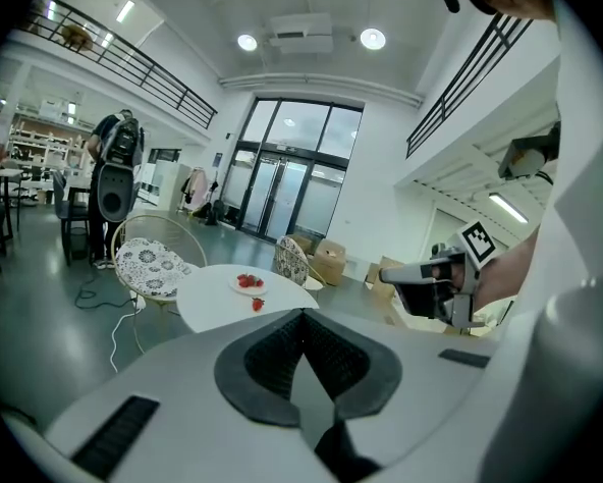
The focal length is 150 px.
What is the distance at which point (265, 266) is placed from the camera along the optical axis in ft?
9.37

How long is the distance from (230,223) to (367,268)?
3.98 meters

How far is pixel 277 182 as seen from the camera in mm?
4040

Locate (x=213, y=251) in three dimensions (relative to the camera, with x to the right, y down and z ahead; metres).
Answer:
(-1.641, 0.192, 2.646)

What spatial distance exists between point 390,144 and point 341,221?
2.34m

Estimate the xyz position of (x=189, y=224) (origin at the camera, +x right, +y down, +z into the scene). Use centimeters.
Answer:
(-281.5, -40.2, 337.8)

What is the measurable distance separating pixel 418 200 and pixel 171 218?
6.17 m

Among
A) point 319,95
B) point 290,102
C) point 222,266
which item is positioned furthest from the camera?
point 290,102

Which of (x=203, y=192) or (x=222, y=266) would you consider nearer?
(x=222, y=266)

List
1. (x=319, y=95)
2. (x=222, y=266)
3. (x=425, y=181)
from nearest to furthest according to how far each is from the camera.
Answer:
(x=222, y=266) < (x=425, y=181) < (x=319, y=95)

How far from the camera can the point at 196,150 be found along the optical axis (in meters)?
4.08

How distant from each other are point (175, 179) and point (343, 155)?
487.0cm

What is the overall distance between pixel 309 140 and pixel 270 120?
1443 mm

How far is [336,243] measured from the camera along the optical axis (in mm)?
3615

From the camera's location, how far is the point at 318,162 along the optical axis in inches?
149.62

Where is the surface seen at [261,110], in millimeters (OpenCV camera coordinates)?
(-1289, -4179, 3904)

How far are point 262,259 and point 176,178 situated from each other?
367.8cm

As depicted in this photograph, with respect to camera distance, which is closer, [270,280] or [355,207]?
[270,280]

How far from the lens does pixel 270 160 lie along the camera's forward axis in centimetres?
400.7

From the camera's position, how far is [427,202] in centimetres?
309.2

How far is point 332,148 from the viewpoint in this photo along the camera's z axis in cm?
368.6

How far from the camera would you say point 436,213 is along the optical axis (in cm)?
307.4

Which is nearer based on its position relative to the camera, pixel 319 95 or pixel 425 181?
pixel 425 181
